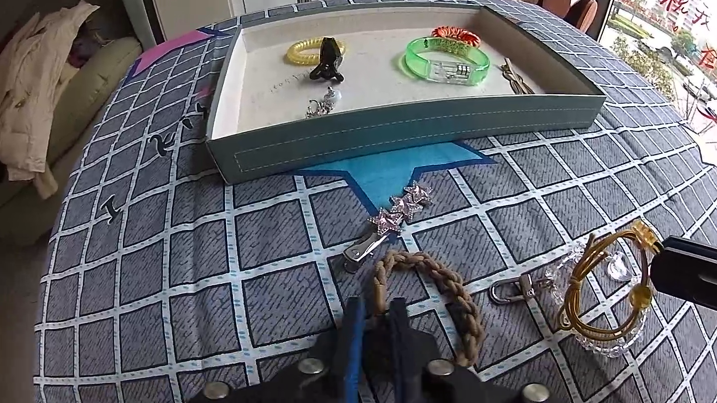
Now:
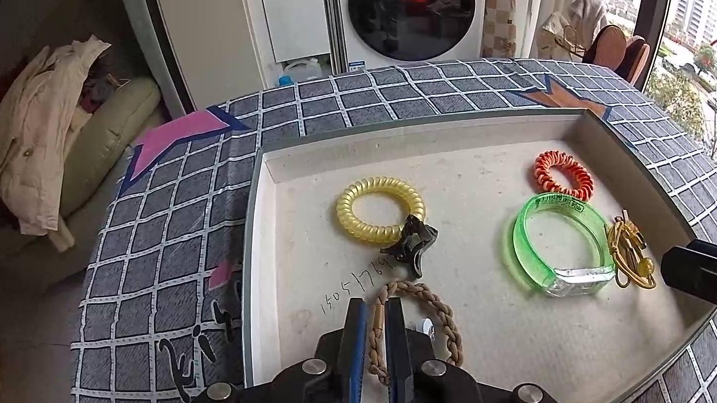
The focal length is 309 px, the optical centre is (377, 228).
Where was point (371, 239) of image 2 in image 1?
[308, 62]
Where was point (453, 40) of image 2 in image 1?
hidden
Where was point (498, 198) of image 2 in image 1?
[401, 46]
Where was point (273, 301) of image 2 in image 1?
[239, 92]
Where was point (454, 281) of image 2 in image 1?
[360, 74]
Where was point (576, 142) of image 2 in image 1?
[477, 29]
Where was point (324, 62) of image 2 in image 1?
hidden
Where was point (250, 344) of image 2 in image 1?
[222, 85]
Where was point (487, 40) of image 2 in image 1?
hidden
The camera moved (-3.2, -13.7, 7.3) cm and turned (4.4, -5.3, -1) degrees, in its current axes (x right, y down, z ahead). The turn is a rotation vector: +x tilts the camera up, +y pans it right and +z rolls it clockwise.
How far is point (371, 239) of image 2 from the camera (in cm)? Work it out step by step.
Match in image 1: (308, 62)
Lens distortion: too large to triangulate
Depth ≈ 18.2 cm
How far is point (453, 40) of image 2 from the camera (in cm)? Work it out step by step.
Match in image 1: hidden, so can't triangulate
Depth ≈ 106.1 cm
